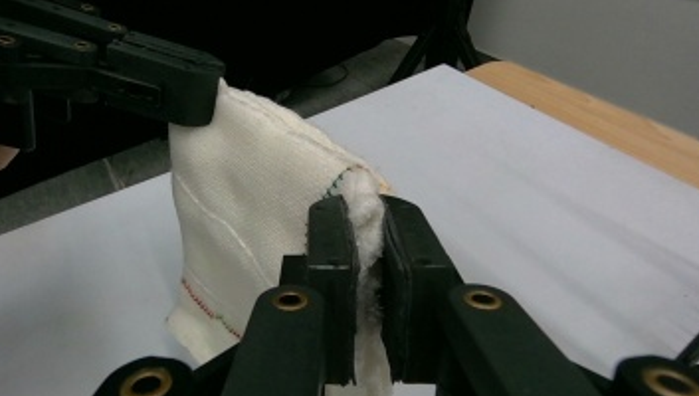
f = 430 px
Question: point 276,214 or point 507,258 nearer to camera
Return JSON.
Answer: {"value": "point 276,214"}

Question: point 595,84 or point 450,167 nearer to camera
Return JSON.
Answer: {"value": "point 450,167"}

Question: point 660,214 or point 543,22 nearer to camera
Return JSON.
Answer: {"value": "point 660,214"}

